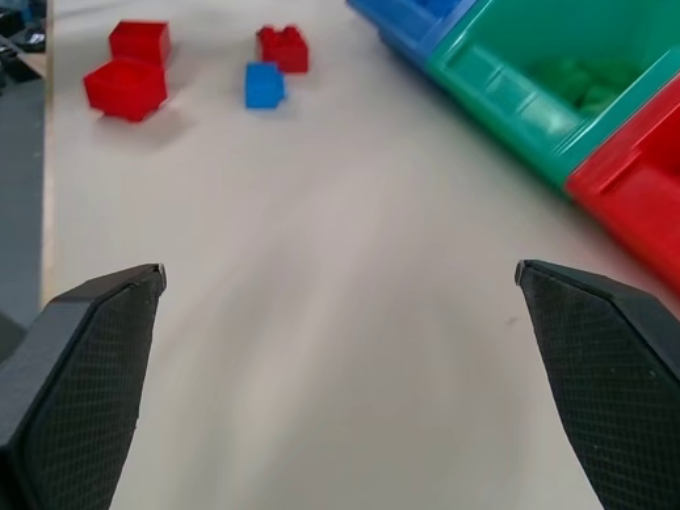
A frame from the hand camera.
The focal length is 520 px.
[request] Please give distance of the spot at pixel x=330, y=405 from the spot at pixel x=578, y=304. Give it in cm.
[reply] 9.7 cm.
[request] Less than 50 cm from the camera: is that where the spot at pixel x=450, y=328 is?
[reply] Yes.
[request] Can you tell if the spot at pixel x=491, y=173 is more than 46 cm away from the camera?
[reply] No.
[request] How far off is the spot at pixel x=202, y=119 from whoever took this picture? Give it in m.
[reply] 0.291 m.
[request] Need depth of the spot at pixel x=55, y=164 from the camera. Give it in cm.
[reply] 24.8 cm.
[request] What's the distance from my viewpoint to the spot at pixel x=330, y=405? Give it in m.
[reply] 0.163 m.
